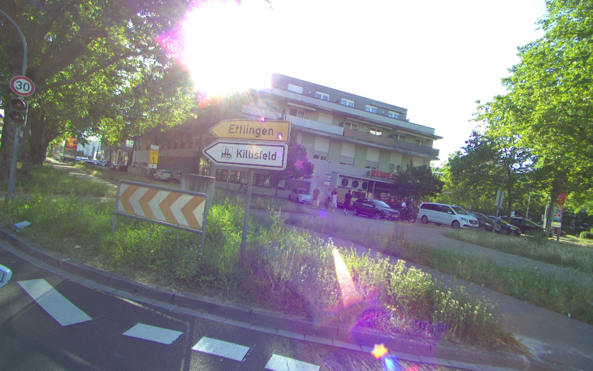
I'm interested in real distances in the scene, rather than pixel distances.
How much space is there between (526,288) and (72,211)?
9536 millimetres

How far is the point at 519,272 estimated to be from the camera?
7.10 meters

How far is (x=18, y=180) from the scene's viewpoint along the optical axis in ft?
44.6

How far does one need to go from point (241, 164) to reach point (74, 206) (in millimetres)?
5008

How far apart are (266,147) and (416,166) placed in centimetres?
4248

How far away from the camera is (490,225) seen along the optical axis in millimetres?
25006

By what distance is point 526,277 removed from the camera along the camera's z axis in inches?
266

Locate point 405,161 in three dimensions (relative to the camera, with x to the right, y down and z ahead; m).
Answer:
(15.08, -4.29, 42.64)

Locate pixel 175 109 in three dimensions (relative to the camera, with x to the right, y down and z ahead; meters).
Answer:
(-11.59, -7.68, 28.96)

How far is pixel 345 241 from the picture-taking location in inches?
361

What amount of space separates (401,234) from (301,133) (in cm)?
2780

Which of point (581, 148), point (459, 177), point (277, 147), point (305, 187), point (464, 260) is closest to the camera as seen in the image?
point (277, 147)

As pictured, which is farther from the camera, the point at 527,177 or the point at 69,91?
the point at 527,177

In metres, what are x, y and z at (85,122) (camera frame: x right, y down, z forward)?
(-13.20, -4.26, 18.97)

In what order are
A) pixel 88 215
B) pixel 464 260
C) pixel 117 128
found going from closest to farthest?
pixel 88 215, pixel 464 260, pixel 117 128

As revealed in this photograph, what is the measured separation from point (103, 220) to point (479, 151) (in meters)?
29.6

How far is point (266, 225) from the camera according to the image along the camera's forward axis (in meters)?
8.49

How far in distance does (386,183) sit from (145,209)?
122 ft

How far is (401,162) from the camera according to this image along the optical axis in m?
42.5

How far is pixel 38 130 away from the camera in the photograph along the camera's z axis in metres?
29.7

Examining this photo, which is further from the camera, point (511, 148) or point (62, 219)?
point (511, 148)

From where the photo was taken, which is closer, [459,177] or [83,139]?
[459,177]

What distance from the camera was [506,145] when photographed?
30.5m
